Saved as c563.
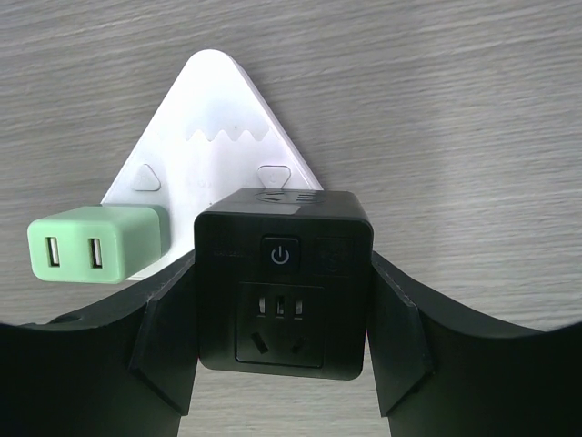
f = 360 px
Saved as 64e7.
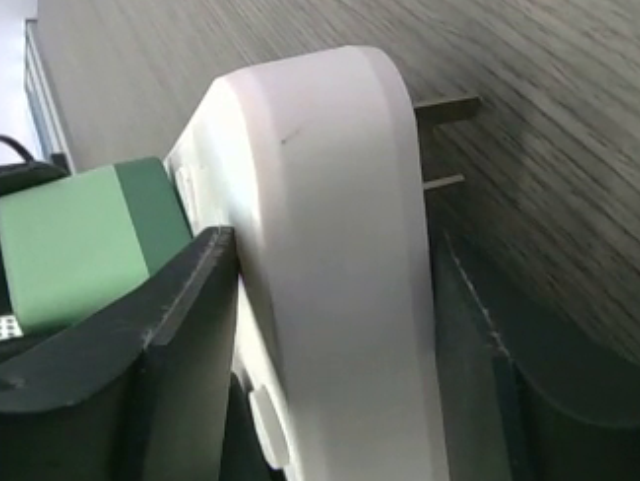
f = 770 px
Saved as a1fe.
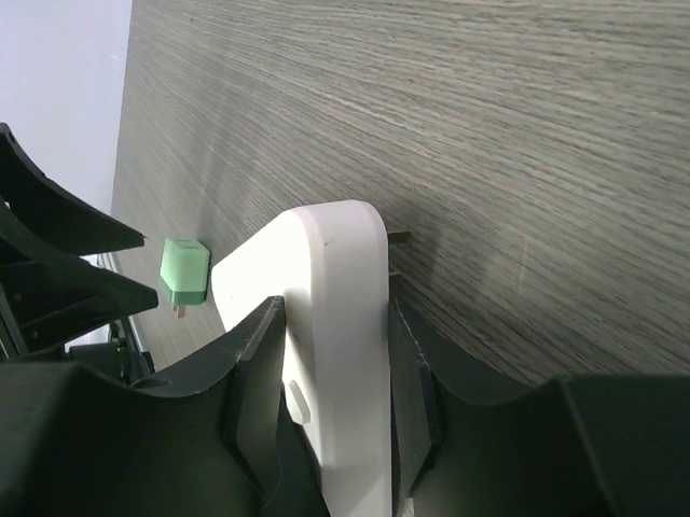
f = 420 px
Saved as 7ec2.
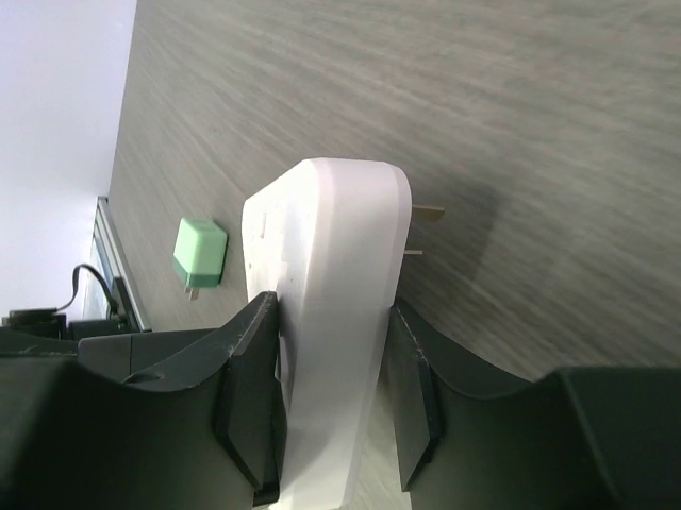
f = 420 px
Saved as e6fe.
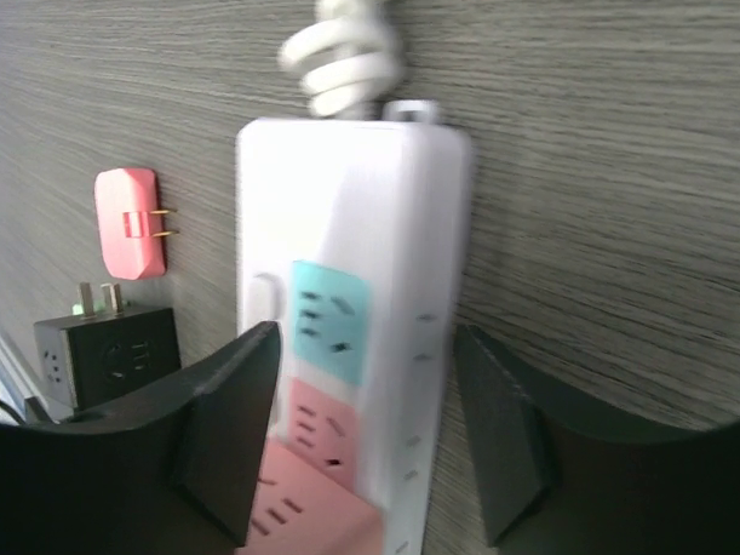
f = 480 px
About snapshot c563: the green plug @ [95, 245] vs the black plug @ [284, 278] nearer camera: the black plug
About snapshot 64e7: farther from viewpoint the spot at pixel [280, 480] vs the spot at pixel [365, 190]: the spot at pixel [280, 480]
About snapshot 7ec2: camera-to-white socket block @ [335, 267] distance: 119mm
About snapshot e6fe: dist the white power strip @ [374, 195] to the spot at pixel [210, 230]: 142mm
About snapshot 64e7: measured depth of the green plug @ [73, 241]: 195mm
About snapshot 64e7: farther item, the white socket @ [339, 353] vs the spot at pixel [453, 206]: the spot at pixel [453, 206]
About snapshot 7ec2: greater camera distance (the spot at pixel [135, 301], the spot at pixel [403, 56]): the spot at pixel [135, 301]
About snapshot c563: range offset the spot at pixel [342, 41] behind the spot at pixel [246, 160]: 30mm
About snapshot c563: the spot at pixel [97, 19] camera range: 225mm
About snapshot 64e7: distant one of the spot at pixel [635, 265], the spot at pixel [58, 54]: the spot at pixel [58, 54]
